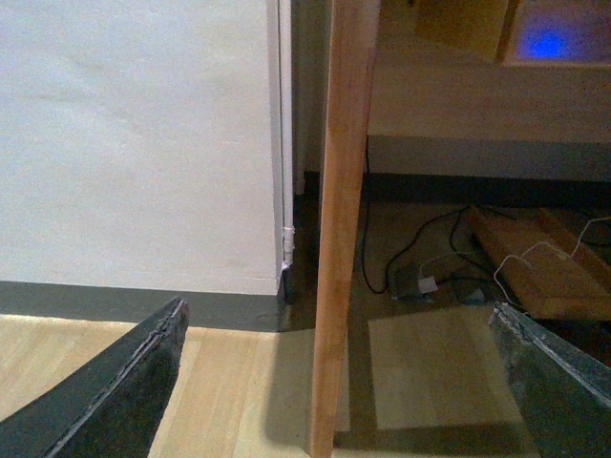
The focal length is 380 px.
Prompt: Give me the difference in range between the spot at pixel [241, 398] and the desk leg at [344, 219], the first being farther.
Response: 39.6 cm.

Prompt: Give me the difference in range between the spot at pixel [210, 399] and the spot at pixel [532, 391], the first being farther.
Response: 70.8 cm.

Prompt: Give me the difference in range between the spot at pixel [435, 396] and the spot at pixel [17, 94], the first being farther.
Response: 14.9 cm.

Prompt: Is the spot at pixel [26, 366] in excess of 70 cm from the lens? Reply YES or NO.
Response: YES.

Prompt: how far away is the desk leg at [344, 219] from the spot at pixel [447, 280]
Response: 84.5 cm.

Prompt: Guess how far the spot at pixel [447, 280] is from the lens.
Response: 113.6 cm.

